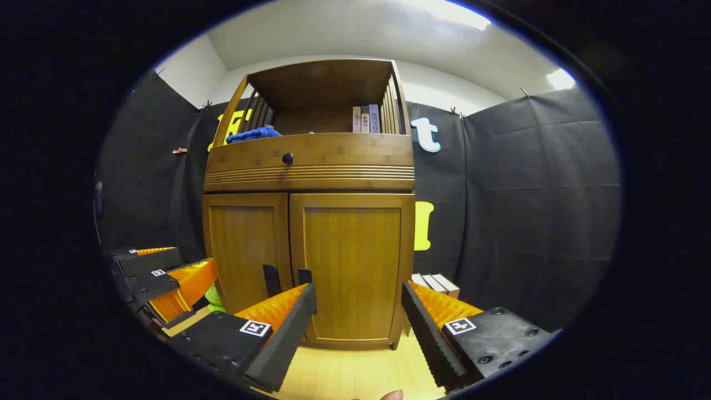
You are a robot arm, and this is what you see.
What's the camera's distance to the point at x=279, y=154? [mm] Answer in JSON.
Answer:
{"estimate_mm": 379}
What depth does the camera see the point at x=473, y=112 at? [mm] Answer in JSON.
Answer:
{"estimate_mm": 1086}
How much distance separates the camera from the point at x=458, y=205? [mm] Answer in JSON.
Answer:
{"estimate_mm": 1012}
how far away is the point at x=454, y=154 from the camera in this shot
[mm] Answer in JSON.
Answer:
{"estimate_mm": 1021}
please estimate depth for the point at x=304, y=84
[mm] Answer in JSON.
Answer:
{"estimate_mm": 571}
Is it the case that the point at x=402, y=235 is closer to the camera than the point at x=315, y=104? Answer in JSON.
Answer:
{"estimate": true}
